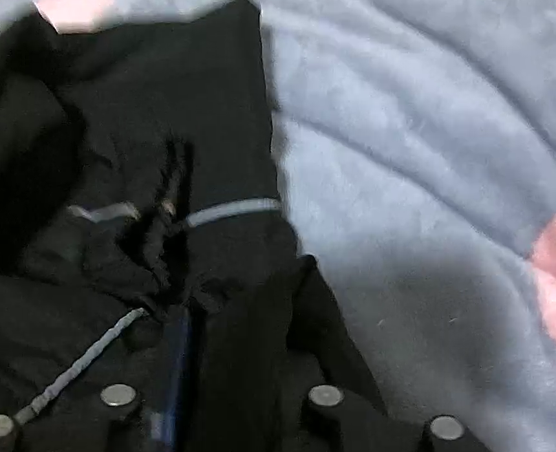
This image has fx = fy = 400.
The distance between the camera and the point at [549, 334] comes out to 0.15 metres.
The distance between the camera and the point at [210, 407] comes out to 0.08 metres.
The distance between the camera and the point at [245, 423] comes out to 0.07 metres.
